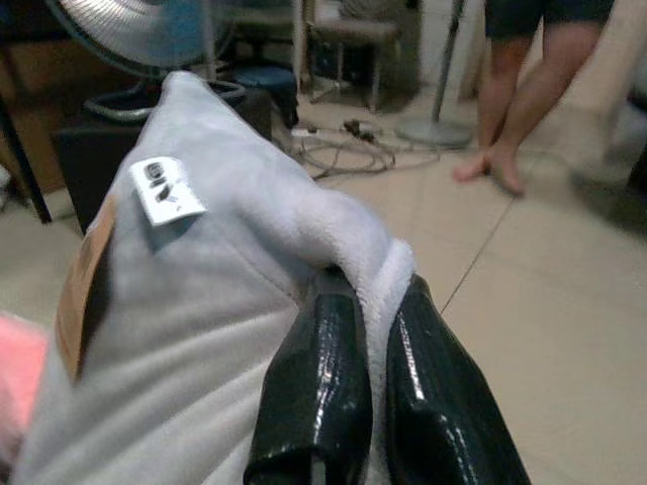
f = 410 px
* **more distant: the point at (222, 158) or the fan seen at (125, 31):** the fan seen at (125, 31)
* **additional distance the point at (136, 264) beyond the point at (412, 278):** 0.04 m
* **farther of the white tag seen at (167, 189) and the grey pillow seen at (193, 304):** the white tag
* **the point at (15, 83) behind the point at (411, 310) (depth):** 0.94 m
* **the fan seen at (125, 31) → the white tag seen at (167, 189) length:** 0.93 m
